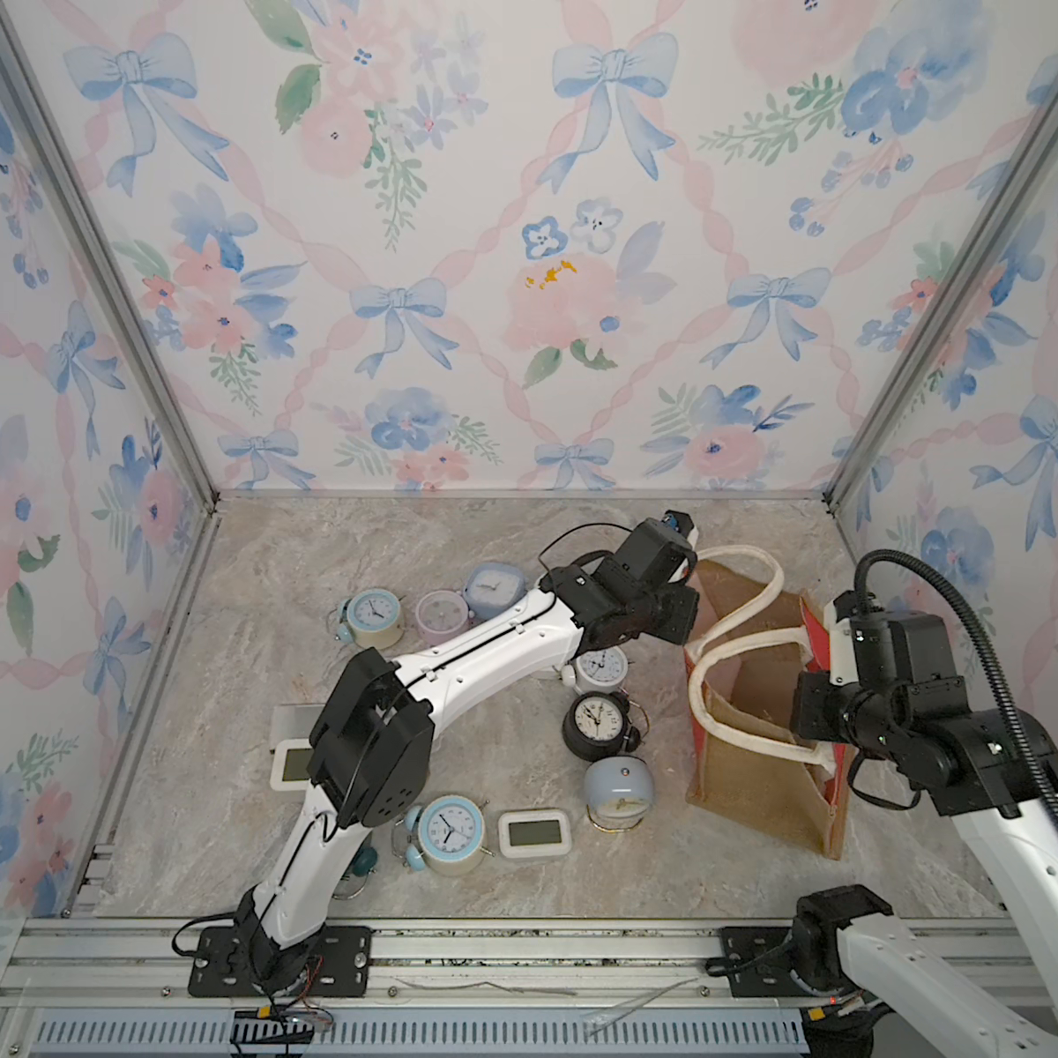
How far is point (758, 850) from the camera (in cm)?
84.5
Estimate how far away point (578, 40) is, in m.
0.75
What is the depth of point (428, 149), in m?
0.83
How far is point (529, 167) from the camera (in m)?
0.85
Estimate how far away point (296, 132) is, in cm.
81.1
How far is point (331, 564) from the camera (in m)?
1.14
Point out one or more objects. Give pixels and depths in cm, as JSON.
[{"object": "aluminium front rail frame", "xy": [447, 969], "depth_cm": 76.4}]
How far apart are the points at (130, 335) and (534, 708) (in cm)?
81.4
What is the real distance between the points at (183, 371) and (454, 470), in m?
0.48
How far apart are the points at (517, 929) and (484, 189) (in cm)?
93.5
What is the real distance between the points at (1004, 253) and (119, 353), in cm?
125.1
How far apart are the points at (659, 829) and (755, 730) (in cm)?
24.4
